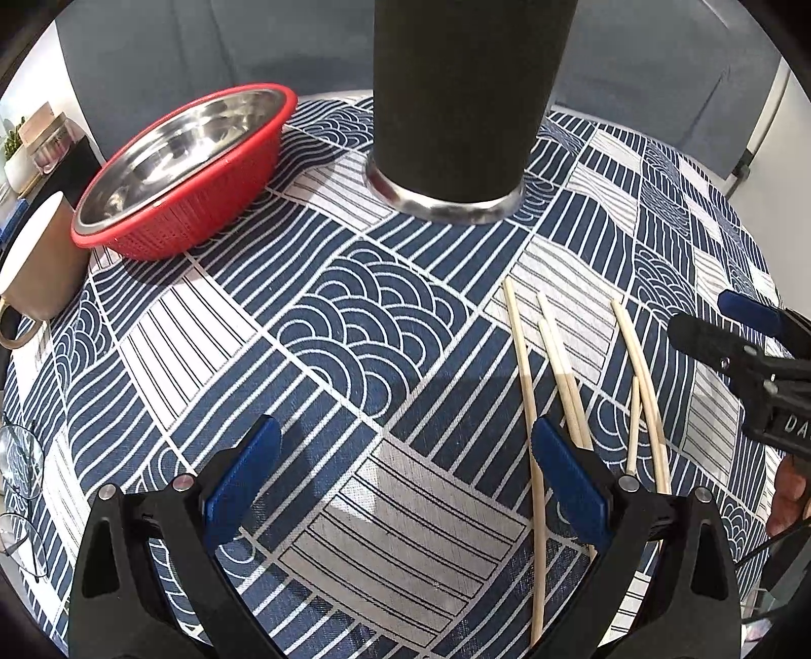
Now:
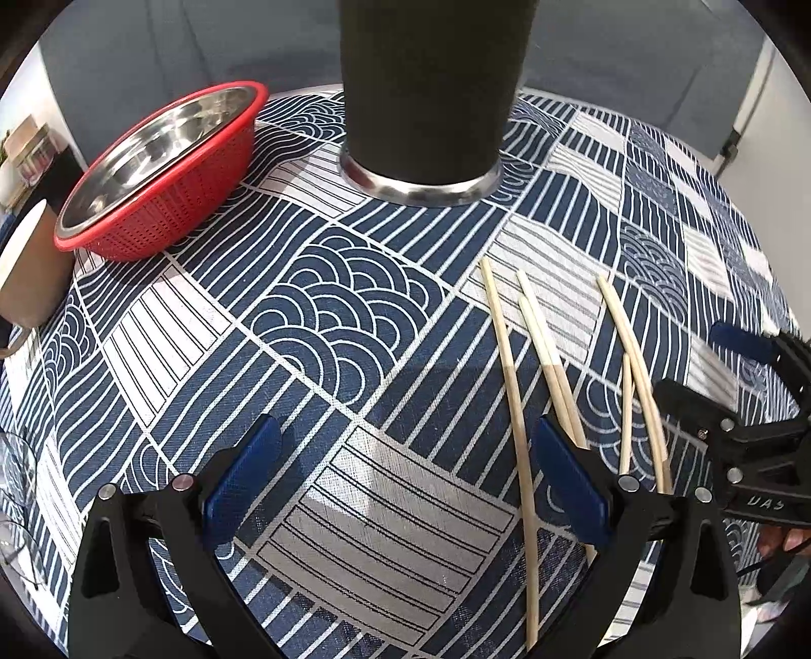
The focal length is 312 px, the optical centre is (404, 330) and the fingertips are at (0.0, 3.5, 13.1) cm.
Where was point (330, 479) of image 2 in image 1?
[354, 488]
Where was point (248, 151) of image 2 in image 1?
[274, 156]
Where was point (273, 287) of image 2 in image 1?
[301, 298]
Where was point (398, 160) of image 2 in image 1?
[424, 174]
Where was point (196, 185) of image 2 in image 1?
[223, 189]
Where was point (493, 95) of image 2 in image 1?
[523, 110]
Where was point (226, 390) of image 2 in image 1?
[251, 398]
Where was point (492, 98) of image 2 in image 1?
[522, 114]
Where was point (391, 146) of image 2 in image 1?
[418, 160]
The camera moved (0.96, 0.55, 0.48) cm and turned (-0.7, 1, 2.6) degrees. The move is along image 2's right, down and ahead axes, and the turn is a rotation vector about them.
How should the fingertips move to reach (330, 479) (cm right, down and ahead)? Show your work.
Match in image 1: (354, 488)
Lens distortion: too large to triangulate
Depth ≈ 10.6 cm
Right of the camera ≈ -2.8 cm
Down from the camera ≈ 5.6 cm
Offset = (right, down, depth) − fingertips = (-2.8, 5.6, 10.6) − (0.0, 3.5, 13.1) = (-2.8, 2.1, -2.5) cm
Between the fingers? maybe
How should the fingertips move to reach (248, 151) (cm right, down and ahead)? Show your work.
Match in image 1: (274, 156)
Lens distortion: too large to triangulate
Depth ≈ 15.5 cm
Right of the camera ≈ -9.9 cm
Down from the camera ≈ -11.3 cm
Offset = (right, down, depth) − fingertips = (-9.9, -11.3, 15.5) − (0.0, 3.5, 13.1) = (-9.9, -14.8, 2.4) cm
Between the fingers? no
